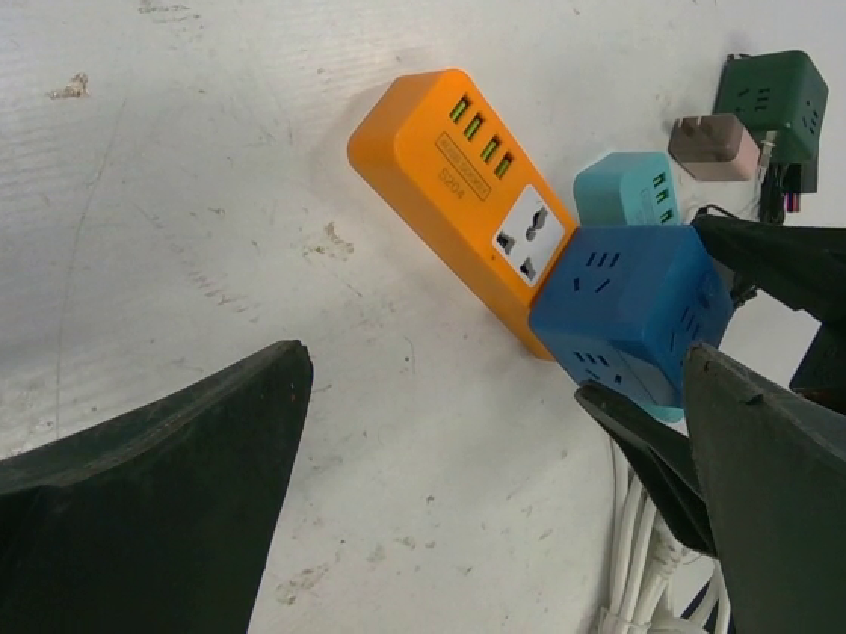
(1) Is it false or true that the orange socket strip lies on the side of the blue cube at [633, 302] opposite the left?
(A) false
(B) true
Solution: A
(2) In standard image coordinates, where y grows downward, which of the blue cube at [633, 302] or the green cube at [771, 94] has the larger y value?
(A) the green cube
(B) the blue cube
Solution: B
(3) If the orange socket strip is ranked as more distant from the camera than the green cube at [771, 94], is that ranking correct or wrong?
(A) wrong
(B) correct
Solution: A
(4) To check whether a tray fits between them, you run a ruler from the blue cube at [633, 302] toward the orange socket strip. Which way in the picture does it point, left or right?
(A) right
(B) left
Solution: B
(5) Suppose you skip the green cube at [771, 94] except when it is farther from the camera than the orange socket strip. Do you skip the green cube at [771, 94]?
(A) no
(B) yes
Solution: A
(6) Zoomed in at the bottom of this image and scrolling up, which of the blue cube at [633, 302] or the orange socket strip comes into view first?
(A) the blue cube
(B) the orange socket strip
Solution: A
